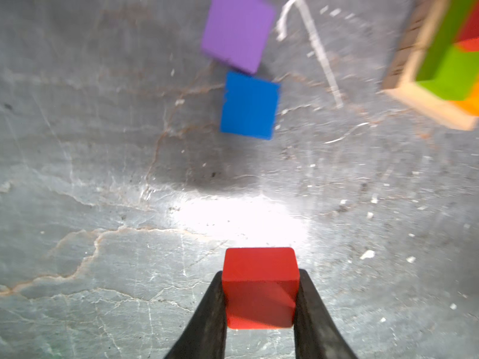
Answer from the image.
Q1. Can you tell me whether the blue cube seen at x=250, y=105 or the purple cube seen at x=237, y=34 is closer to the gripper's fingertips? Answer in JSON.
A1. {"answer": "blue cube"}

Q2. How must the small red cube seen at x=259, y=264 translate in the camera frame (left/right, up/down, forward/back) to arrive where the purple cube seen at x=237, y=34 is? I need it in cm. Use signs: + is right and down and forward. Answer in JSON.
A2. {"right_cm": -1.1, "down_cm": -9.7, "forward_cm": 1.6}

